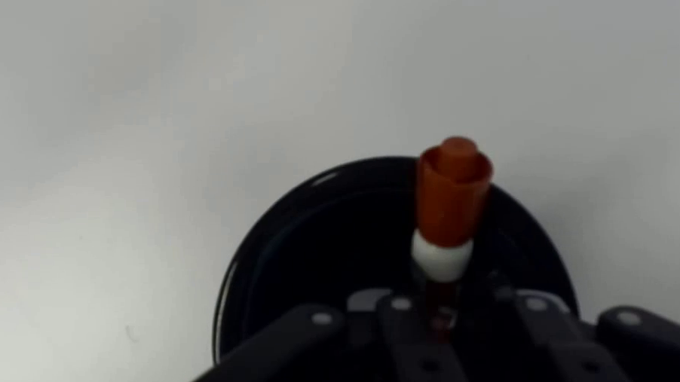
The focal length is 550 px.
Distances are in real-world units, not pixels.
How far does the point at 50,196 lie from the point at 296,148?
0.388ft

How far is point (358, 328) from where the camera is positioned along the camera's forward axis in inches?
4.92

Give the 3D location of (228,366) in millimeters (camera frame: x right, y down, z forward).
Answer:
(-21, 33, 102)

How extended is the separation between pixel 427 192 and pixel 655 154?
0.553ft

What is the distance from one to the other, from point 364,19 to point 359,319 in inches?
7.21

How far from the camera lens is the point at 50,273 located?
25.2 cm

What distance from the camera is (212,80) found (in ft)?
0.882

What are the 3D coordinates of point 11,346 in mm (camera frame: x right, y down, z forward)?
(-149, 71, 246)

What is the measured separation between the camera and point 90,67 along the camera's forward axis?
0.272 metres

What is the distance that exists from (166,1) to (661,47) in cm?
23.9

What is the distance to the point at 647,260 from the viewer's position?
24.8cm

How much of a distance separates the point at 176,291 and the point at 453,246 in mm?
148

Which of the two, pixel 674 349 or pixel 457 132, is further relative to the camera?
pixel 457 132

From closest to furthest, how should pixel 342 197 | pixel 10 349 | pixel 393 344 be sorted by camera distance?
pixel 393 344
pixel 342 197
pixel 10 349

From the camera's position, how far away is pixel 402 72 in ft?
0.876

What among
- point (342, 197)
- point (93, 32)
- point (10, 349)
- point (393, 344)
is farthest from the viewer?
point (93, 32)

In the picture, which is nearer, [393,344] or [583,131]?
[393,344]

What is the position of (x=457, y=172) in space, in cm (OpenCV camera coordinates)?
(2.9, -0.4, 13.7)

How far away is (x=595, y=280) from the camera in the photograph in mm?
246

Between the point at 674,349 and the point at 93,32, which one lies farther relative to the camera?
the point at 93,32

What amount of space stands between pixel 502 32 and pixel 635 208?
10.2 centimetres

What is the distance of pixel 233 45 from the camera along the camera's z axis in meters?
0.272

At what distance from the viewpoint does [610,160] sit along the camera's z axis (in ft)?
0.843
